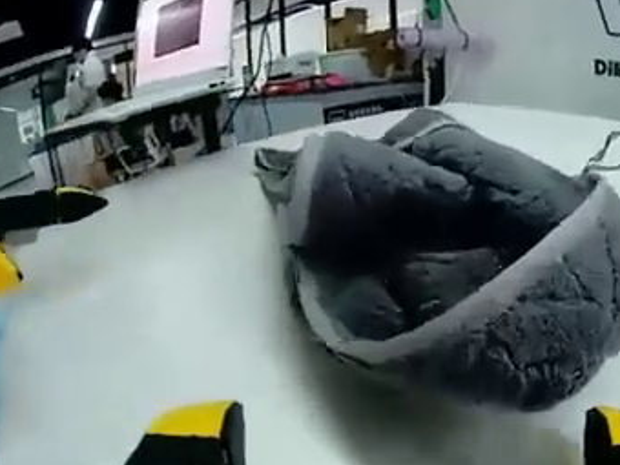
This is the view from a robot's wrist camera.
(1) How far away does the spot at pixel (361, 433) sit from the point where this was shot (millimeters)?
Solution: 137 mm.
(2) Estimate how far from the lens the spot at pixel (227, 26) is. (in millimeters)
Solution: 604 mm.
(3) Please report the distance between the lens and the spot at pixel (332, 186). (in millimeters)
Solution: 151 mm.
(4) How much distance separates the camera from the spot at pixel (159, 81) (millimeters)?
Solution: 720 mm.
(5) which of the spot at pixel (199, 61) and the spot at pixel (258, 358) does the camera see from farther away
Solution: The spot at pixel (199, 61).
